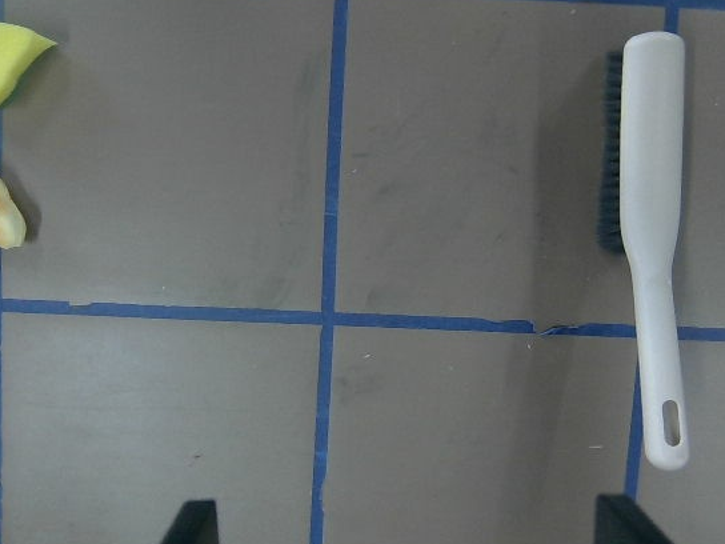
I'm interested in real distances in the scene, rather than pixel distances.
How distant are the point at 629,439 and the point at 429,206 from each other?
0.23 meters

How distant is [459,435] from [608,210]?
0.656ft

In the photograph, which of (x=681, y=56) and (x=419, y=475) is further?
(x=419, y=475)

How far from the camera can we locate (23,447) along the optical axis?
0.46 m

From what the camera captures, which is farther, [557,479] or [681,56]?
[557,479]

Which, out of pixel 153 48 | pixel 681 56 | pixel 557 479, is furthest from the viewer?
pixel 557 479

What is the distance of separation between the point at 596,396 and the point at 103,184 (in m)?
0.40

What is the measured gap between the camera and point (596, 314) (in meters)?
0.46

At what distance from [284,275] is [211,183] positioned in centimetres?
8.5

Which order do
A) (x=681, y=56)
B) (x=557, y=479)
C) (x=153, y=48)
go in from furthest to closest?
(x=557, y=479), (x=153, y=48), (x=681, y=56)

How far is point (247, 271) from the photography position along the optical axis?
0.45 metres

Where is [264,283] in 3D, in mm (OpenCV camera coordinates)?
(-72, 8, 454)

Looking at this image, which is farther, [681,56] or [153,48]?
[153,48]

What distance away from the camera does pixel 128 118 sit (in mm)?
444

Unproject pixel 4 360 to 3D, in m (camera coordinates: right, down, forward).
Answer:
(-0.267, 0.066, 0.457)

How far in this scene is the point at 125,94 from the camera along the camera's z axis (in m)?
0.44

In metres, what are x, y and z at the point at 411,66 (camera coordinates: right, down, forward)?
(0.035, -0.147, 0.442)

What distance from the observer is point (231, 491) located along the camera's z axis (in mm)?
467

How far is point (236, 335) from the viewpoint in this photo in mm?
457

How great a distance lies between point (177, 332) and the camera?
0.46 meters

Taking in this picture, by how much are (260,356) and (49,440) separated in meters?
0.17

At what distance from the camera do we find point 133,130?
1.458 feet

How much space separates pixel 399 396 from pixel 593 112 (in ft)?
0.82
